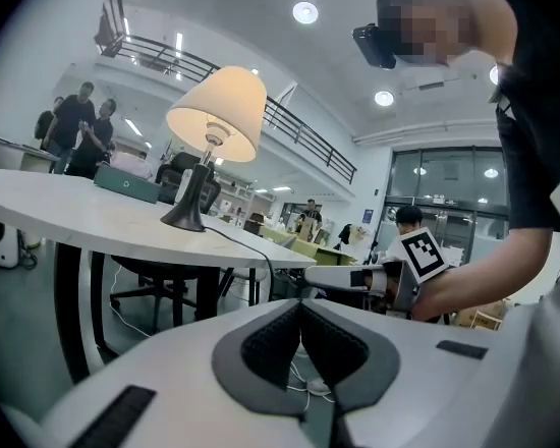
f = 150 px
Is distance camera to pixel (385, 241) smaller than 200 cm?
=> no
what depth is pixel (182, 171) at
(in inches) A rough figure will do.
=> 42 in
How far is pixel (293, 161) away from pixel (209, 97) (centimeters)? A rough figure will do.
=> 357 cm
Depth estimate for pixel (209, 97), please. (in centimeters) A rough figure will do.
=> 21 cm
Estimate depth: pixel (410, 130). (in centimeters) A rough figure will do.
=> 305 cm
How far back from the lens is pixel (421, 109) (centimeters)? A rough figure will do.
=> 254 cm
